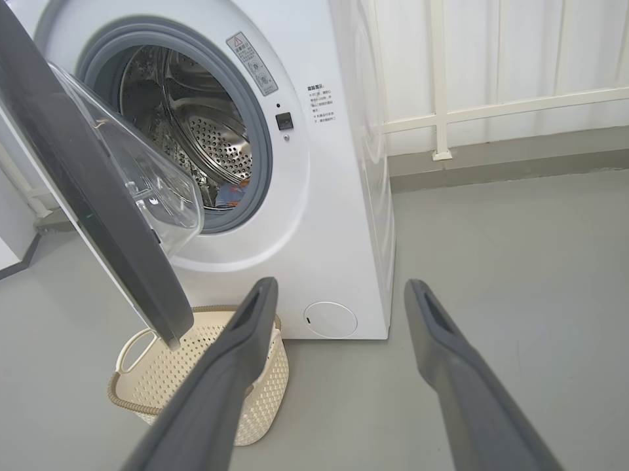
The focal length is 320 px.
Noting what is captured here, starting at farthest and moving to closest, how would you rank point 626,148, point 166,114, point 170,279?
point 626,148
point 166,114
point 170,279

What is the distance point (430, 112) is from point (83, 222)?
1170mm

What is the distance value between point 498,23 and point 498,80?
173mm

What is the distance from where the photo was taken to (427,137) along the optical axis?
1.197 meters

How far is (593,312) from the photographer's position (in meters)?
0.562

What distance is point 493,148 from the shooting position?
3.893 feet

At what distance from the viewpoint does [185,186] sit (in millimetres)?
459

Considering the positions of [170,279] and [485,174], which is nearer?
[170,279]

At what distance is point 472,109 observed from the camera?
1.103m

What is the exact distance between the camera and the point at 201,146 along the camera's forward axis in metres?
0.808

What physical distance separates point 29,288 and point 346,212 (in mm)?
1503

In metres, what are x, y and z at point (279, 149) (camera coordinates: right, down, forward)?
(-0.051, -0.127, 0.478)

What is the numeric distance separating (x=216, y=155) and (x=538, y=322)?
31.23 inches

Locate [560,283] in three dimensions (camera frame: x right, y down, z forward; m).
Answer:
(0.521, 0.103, 0.645)

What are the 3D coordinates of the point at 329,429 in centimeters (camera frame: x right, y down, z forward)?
(2.6, 31.5, 51.5)

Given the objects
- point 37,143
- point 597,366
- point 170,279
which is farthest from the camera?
point 597,366

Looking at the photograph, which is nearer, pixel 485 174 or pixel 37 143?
pixel 37 143

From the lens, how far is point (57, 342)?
934mm

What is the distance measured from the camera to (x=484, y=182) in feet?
3.728

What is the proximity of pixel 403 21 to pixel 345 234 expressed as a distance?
35.60 inches

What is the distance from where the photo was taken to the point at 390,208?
2.616 feet

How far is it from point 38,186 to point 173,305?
70.58 inches

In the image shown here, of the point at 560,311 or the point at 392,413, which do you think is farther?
the point at 560,311
